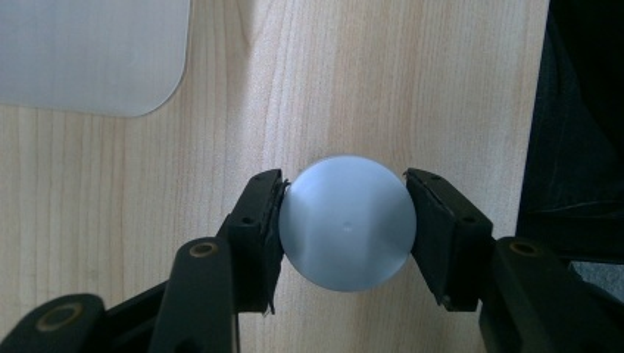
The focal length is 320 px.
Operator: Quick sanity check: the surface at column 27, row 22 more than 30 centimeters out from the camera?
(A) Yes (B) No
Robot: (B) No
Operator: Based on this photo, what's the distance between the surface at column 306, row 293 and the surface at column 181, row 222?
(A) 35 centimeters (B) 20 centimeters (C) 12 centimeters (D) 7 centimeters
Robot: (D) 7 centimeters
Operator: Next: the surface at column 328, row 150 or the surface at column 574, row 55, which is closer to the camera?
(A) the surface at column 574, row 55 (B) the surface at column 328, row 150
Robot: (B) the surface at column 328, row 150
